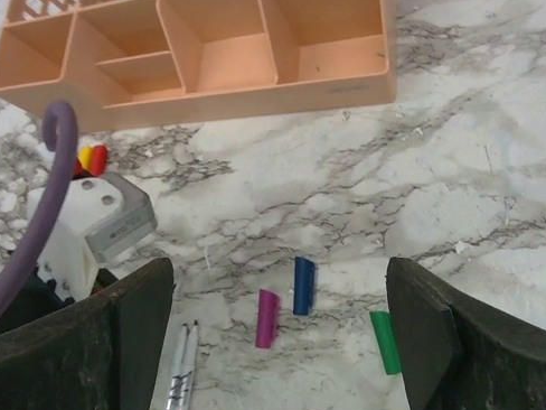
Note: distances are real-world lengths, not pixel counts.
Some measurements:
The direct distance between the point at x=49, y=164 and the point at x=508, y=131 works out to 41.9 centimeters.
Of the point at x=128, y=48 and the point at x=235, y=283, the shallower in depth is the point at x=235, y=283.
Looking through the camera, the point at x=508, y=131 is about 29.5 centimeters away.
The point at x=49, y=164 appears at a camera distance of 45.6 centimeters.
